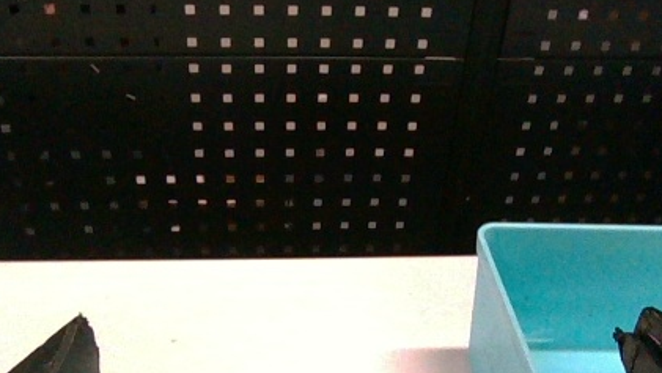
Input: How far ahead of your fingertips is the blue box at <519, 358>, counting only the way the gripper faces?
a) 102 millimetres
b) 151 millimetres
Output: b
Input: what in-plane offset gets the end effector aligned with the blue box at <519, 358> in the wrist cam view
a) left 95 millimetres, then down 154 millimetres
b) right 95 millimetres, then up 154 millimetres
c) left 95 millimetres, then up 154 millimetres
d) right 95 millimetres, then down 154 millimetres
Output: d
